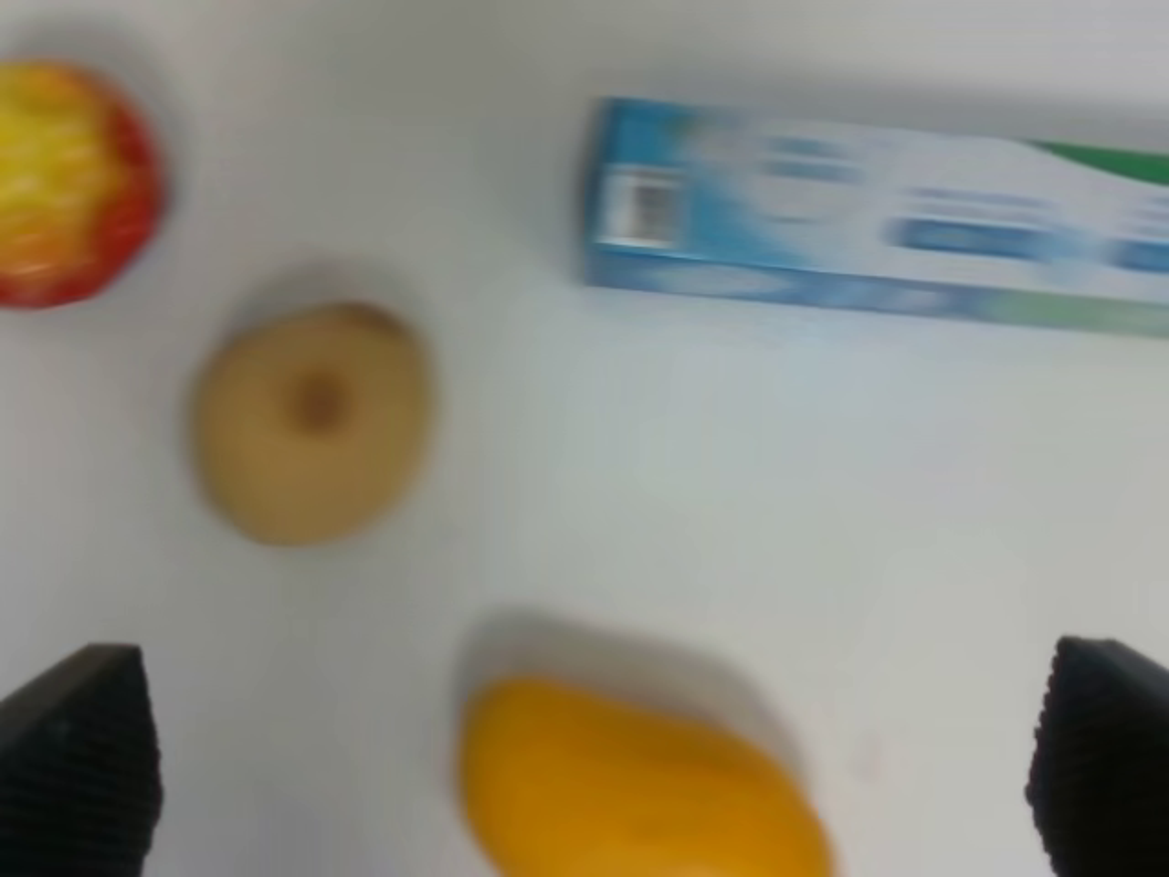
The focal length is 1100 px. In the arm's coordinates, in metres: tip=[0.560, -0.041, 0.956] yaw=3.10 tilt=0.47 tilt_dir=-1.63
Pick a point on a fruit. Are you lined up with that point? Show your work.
Fruit: pixel (587, 784)
Spot straight below the gripper: (587, 600)
Gap right in the picture ≈ -0.001 m
Gap up in the picture ≈ -0.044 m
Picture right, in the arm's axes = (cos(yaw), sin(yaw)) = (cos(3.10), sin(3.10)) = (-0.999, 0.042)
Picture up, in the arm's axes = (-sin(yaw), cos(yaw)) = (-0.042, -0.999)
Move = gap right · picture right + gap up · picture up = -0.001 · (-0.999, 0.042) + (-0.044) · (-0.042, -0.999) = (0.003, 0.044) m
Target = tip + move = (0.560, -0.041) + (0.003, 0.044) = (0.563, 0.003) m
Distance to move = √(0.003² + 0.044²) = 0.044 m
Lined up (within 0.02 m)? 0.044 ≥ 0.02, so no
